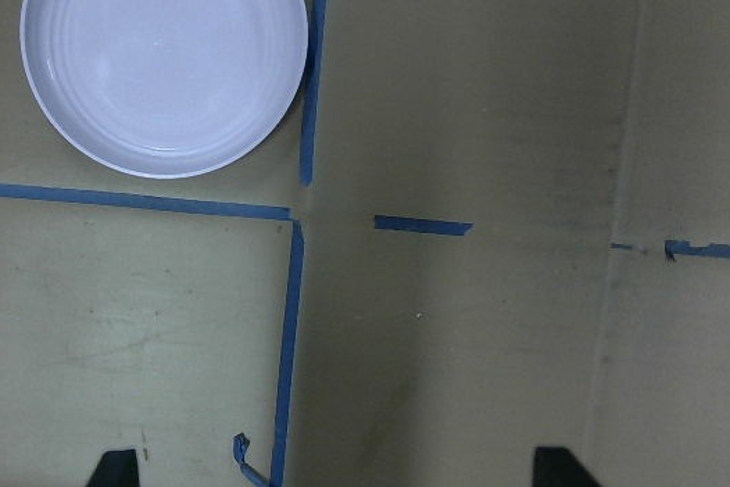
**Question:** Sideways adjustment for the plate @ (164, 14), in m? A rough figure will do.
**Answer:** 0.10 metres to the left

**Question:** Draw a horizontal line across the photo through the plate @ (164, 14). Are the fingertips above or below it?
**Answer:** below

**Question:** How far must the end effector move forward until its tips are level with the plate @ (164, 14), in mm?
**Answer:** 324 millimetres

